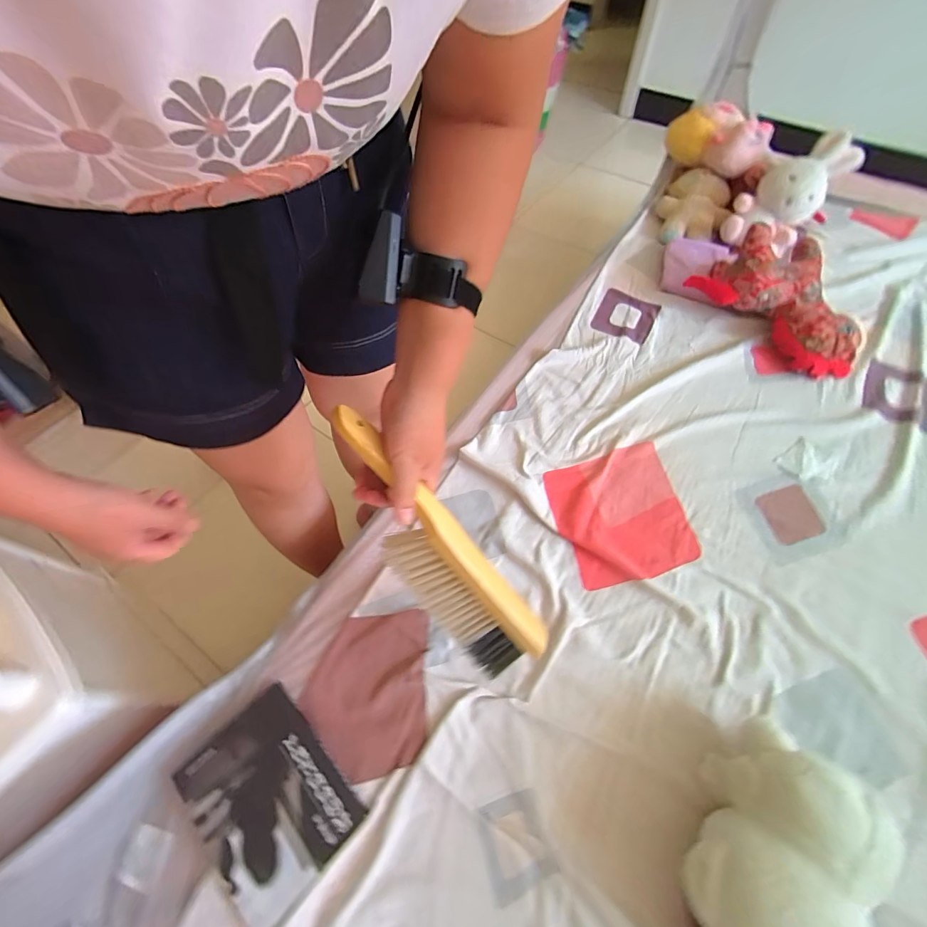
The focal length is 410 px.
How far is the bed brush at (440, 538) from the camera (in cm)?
41.4
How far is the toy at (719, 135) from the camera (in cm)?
97.3
